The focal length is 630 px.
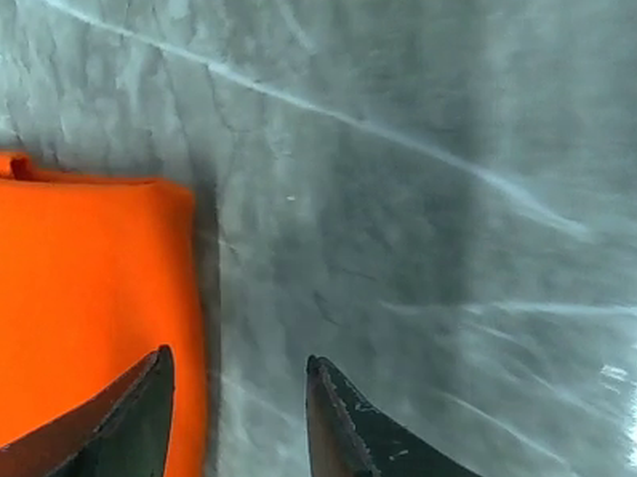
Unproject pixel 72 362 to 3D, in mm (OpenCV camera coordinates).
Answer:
(-68, 34, 166)

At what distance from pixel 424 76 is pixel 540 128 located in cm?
2.8

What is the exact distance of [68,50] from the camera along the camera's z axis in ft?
0.574

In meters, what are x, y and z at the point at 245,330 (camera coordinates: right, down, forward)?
(-0.020, 0.025, 0.169)

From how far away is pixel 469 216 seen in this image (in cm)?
15.0

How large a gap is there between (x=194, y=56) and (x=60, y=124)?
0.046 m

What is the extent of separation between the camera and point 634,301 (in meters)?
0.142

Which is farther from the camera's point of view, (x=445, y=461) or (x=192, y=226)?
(x=192, y=226)

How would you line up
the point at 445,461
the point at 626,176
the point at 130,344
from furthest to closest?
the point at 130,344 → the point at 626,176 → the point at 445,461

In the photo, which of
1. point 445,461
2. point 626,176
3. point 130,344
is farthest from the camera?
point 130,344

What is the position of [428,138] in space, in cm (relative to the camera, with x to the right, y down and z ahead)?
(2.5, -2.3, 15.1)

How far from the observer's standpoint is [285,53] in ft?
0.519

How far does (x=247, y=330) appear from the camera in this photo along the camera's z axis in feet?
0.553

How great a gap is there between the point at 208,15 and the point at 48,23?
0.164 feet

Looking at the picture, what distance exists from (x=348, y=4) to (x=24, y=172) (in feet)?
0.323

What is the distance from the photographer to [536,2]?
142 mm

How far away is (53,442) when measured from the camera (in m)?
0.085

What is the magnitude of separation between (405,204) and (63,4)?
11.0cm

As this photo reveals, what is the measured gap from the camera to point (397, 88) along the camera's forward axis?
152mm

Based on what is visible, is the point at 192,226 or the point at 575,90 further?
the point at 192,226

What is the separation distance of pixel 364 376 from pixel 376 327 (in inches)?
0.54

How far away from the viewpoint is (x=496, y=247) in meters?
0.149

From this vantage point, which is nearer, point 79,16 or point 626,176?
point 626,176
